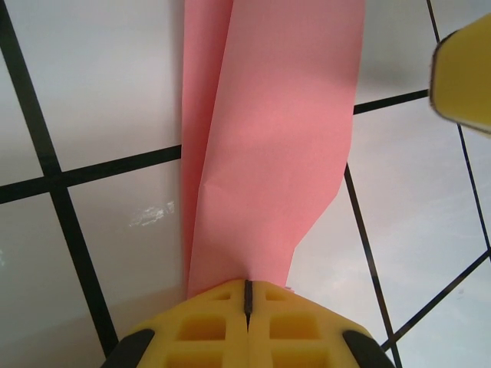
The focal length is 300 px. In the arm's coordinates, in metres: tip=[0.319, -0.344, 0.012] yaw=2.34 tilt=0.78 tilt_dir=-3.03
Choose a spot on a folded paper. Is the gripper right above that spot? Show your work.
Folded paper: pixel (268, 153)
Where the gripper would land: (241, 293)
Error right in the picture ≈ 0.008 m
Error up in the picture ≈ 0.046 m
Picture right, in the arm's axes = (cos(yaw), sin(yaw)) = (cos(2.34), sin(2.34)) = (-0.696, 0.718)
Picture up, in the arm's axes = (-sin(yaw), cos(yaw)) = (-0.718, -0.696)
Move = error right × picture right + error up × picture up = 0.008 × (-0.696, 0.718) + 0.046 × (-0.718, -0.696) = (-0.039, -0.026) m
Goal = tip + move = (0.319, -0.344) + (-0.039, -0.026) = (0.280, -0.370) m
Length of the move = √((-0.039)² + (-0.026)²) = 0.047 m
Lined up (within 0.02 m)? 0.047 ≥ 0.02, so no
